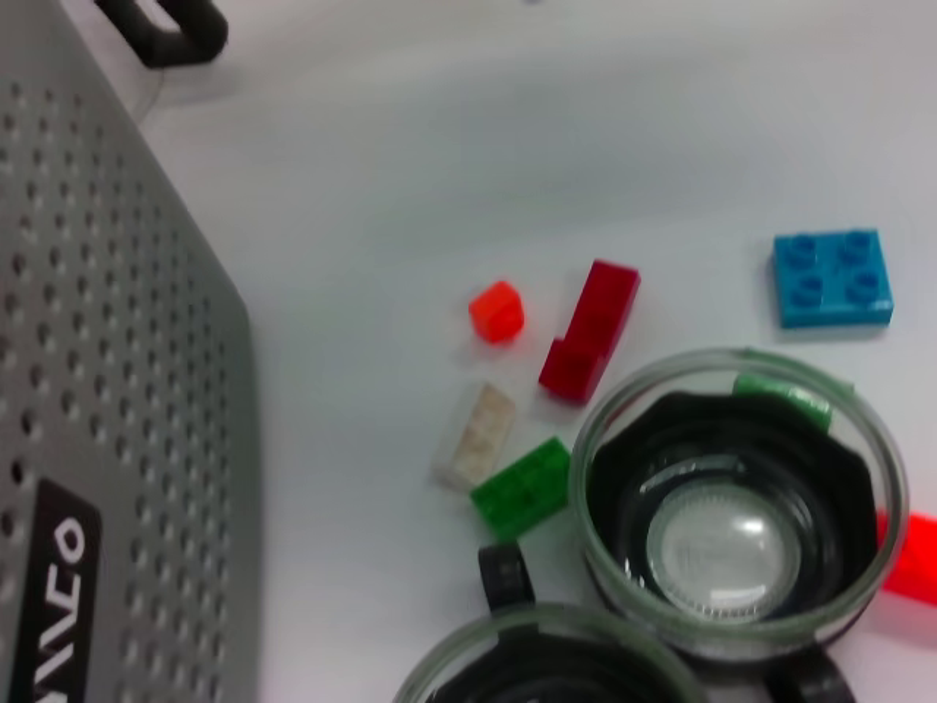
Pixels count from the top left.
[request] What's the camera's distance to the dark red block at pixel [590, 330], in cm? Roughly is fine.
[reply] Looks like 29 cm.
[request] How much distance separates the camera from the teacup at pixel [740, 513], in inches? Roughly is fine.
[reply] I'd say 10 in.
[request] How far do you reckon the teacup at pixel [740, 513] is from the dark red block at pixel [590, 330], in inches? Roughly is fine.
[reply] Approximately 3 in.
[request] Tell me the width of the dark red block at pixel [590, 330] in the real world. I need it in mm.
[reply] About 17 mm across.
